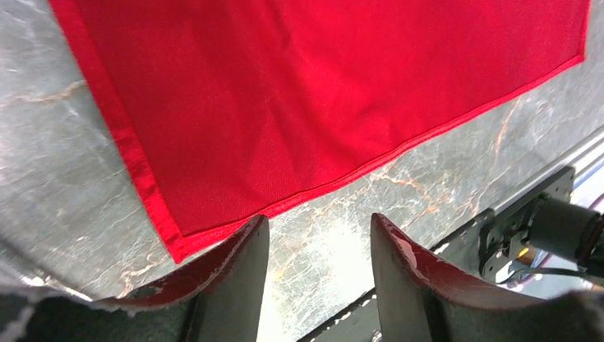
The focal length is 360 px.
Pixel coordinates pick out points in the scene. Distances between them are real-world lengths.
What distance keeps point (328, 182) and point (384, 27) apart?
0.343 feet

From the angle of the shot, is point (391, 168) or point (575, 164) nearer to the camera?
point (391, 168)

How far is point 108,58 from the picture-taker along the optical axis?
15.2 cm

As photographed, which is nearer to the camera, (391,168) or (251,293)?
(251,293)

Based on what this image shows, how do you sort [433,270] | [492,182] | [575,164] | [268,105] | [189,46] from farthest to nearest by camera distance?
[575,164] → [492,182] → [268,105] → [189,46] → [433,270]

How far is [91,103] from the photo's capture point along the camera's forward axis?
0.501 feet

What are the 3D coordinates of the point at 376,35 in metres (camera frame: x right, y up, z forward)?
(0.047, 0.085, 0.222)

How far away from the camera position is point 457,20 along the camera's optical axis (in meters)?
0.26

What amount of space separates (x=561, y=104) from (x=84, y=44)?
1.499 feet

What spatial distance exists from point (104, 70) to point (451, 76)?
0.23 metres

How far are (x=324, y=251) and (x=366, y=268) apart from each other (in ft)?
0.16

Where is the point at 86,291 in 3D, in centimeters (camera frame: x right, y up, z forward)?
(-10.1, -5.7, 17.1)

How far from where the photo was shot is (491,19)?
0.918ft

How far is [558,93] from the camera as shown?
0.38 m

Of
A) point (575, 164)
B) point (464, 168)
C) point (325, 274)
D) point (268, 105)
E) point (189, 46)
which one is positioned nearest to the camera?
point (189, 46)

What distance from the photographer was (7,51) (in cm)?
13.5

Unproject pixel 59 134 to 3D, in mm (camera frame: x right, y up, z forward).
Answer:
(-99, 15, 150)

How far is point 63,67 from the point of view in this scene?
145mm

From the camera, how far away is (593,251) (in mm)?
334

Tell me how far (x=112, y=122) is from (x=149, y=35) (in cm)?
4.0

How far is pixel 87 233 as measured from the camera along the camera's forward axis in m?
0.17

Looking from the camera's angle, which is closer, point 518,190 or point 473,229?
point 473,229
